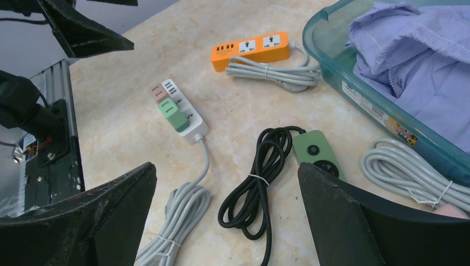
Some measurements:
To keep clear of the green plug, which way should the gripper head, right or left, from the camera's view?

right

If x increases rightward in the image, is the image x of the green power strip minus the image x of the green plug negative or positive?

positive

Camera's-eye view: which sideways move, right or left, would risk hitting the green power strip?

right

